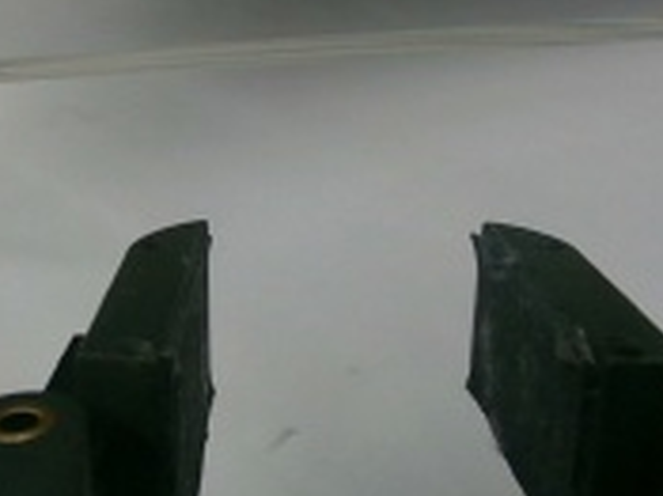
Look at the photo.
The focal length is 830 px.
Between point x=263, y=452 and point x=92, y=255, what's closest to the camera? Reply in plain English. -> Looking at point x=263, y=452 and point x=92, y=255, the camera sits closer to point x=263, y=452.
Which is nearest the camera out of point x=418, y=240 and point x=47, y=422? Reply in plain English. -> Comparing point x=418, y=240 with point x=47, y=422, the nearer to the camera is point x=47, y=422.
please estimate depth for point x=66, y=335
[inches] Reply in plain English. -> Looking through the camera, point x=66, y=335 is about 7.1 in away.
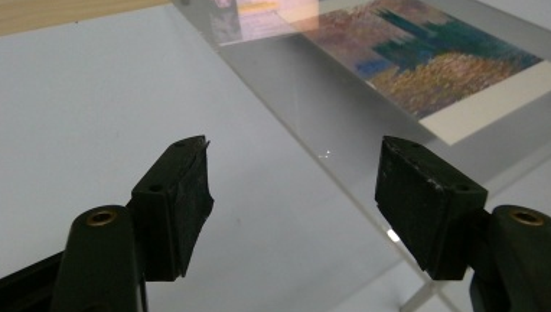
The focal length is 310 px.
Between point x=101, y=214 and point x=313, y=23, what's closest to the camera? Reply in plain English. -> Looking at point x=101, y=214 and point x=313, y=23, the camera sits closer to point x=101, y=214.
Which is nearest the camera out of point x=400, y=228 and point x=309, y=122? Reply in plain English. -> Comparing point x=400, y=228 with point x=309, y=122, the nearer to the camera is point x=400, y=228.
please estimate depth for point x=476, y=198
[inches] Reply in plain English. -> Looking through the camera, point x=476, y=198 is about 2.9 in away.
